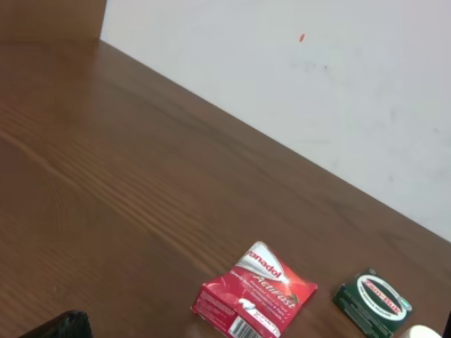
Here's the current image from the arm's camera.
If air were blown at the green sachet at (373, 304) from the outside inward toward the photo's middle, which way would the green sachet at (373, 304) be pushed, right or left?

Left

After rotating the photo 90 degrees clockwise, is the red sachet at (256, 302) lower or higher than the green sachet at (373, 304)?

Higher

